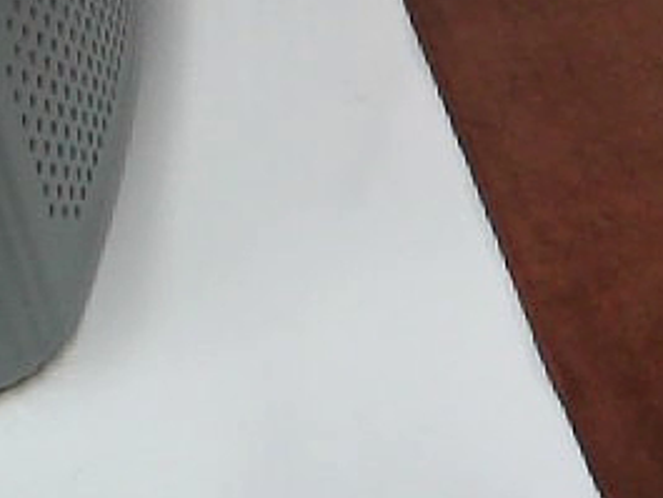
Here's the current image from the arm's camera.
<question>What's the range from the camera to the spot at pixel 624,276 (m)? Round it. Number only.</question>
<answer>0.48</answer>
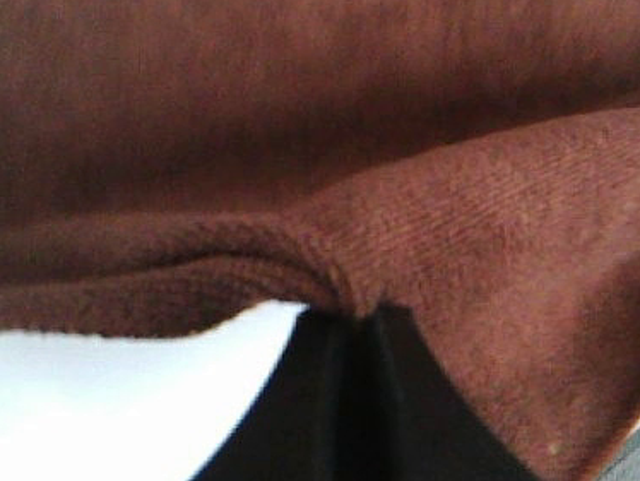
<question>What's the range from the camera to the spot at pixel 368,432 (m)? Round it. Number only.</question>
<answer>0.10</answer>
